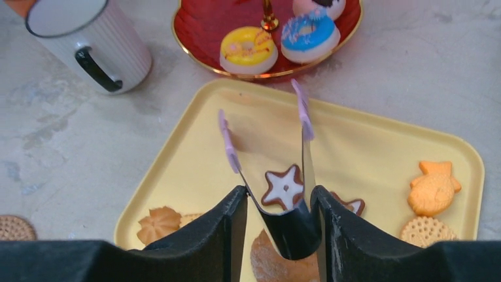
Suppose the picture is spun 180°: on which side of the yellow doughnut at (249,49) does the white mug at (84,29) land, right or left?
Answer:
right
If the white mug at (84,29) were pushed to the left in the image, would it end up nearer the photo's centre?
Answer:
no
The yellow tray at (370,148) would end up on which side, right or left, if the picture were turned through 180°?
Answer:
left
